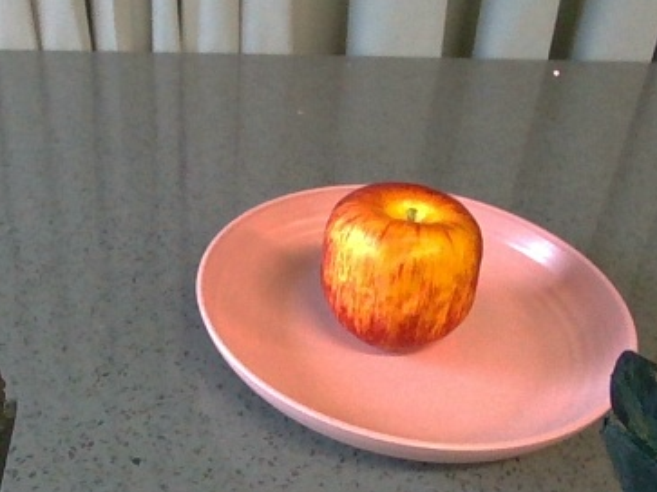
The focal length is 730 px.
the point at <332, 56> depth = 72.1 cm
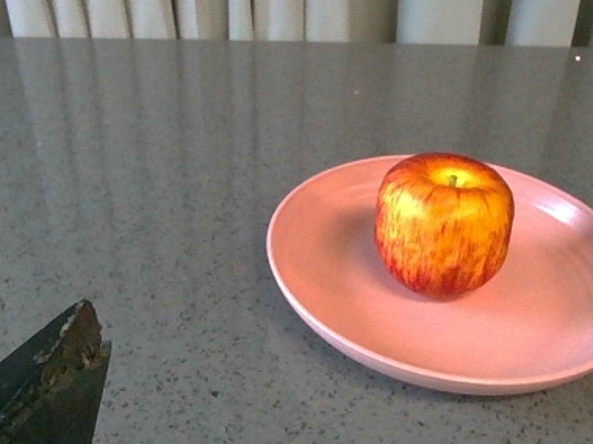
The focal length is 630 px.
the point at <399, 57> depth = 67.4 cm
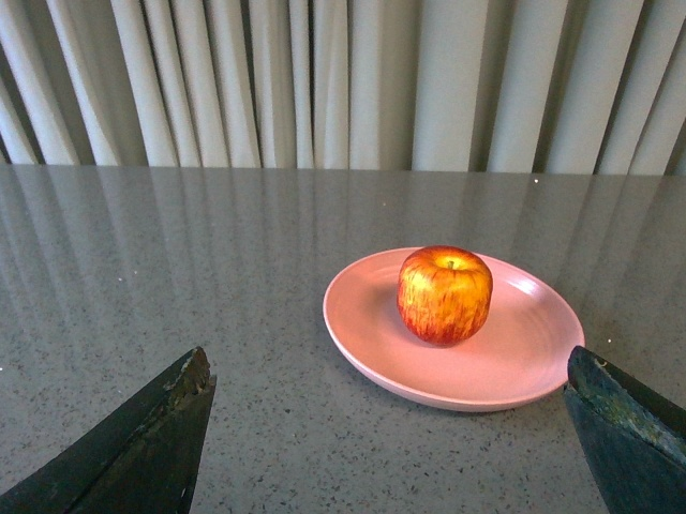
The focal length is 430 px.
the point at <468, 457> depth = 24.9 cm
